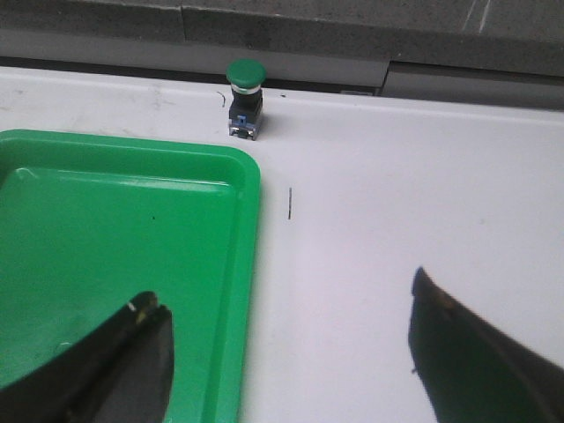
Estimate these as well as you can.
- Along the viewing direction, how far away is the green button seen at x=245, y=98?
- 16.7 inches.
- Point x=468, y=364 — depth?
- 3.2 inches.
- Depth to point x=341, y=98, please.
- 20.3 inches.
